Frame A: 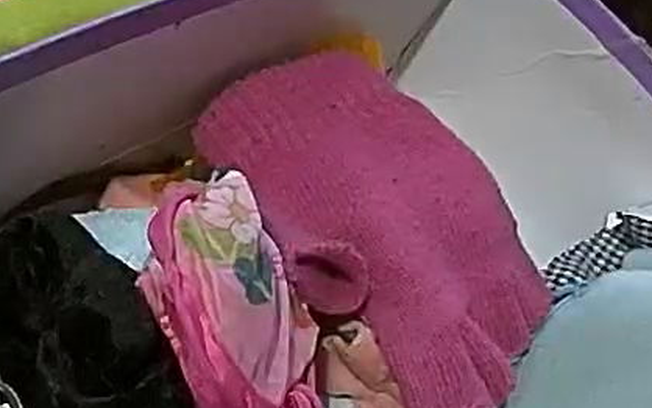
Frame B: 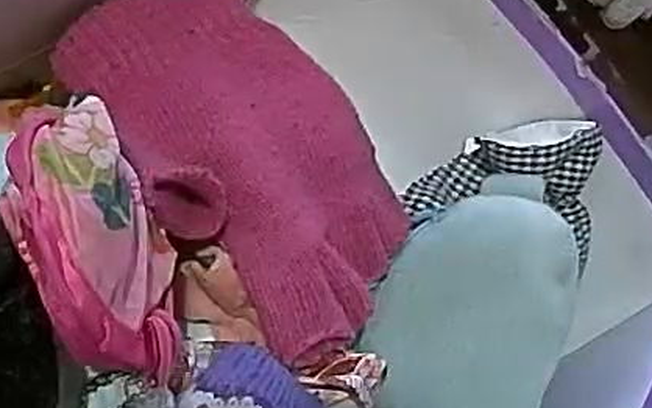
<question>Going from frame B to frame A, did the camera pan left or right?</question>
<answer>left</answer>
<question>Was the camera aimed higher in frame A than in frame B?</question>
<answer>yes</answer>
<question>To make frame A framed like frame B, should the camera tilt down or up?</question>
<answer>down</answer>
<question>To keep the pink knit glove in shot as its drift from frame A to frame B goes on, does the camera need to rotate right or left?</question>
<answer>left</answer>
